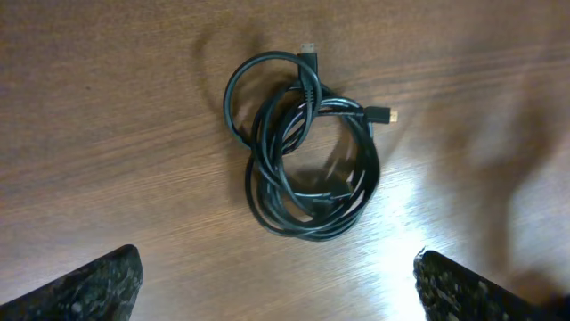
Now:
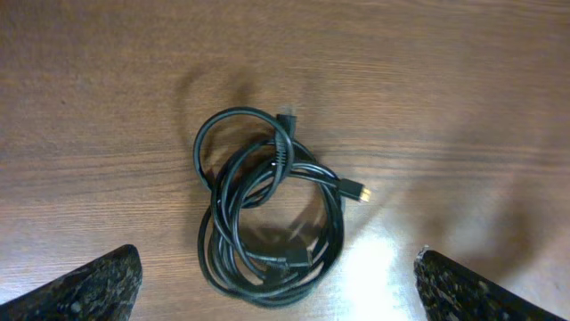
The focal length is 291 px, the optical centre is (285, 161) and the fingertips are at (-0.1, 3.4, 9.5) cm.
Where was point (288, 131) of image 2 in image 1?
[313, 67]
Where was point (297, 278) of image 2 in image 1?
[344, 208]
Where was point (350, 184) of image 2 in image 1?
[376, 110]
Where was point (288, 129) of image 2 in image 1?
[312, 66]
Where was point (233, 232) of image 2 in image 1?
[281, 175]
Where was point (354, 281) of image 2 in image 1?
[392, 205]
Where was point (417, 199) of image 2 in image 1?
[437, 117]
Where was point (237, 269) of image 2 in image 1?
[287, 212]
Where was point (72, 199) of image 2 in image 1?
[120, 179]
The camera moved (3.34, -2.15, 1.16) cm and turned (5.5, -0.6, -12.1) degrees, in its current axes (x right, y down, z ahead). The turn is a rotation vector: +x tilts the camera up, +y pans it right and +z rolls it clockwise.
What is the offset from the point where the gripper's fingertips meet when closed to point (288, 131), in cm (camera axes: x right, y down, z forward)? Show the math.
Match in image 1: (313, 67)
Lens distortion: small
With the camera's turn undone = (313, 67) rotated by (-5.5, 0.6, 12.1) degrees = (331, 105)
Shift in x = 331 - 288 = 43 px
Pixels from centre = 331 - 285 = 46 px
Depth = (focal length · move right - pixels from centre · move ahead) / shift = (291 · 3.34 - 46 · 1.16) / 43 = (971.94 - 53.36) / 43 = 918.58 / 43 = 21.4 cm
Right of the camera = (x - centre x) · depth / focal length = (288 - 285) · 21.4 / 291 = 0.2 cm
Down from the camera = (y - centre y) · depth / focal length = (131 - 161) · 21.4 / 291 = -2.2 cm
From the fingertips = (right, down, depth) - fingertips = (0.2, -2.2, 21.4) - (-0.1, 3.4, 9.5) = (0.3, -5.6, 11.9) cm
Between the fingers? no
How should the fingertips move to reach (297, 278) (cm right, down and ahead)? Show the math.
Match in image 1: (344, 208)
Lens distortion: small
With the camera's turn undone = (344, 208) rotated by (-5.5, 0.6, 12.1) degrees = (334, 249)
Shift in x = 334 - 297 = 37 px
Pixels from centre = 334 - 285 = 49 px
Depth = (focal length · move right - pixels from centre · move ahead) / shift = (291 · 3.34 - 49 · 1.16) / 37 = (971.94 - 56.84) / 37 = 915.1 / 37 = 24.7 cm
Right of the camera = (x - centre x) · depth / focal length = (297 - 285) · 24.7 / 291 = 1.0 cm
Down from the camera = (y - centre y) · depth / focal length = (278 - 161) · 24.7 / 291 = 9.9 cm
From the fingertips = (right, down, depth) - fingertips = (1.0, 9.9, 24.7) - (-0.1, 3.4, 9.5) = (1.1, 6.5, 15.2) cm
Between the fingers? no
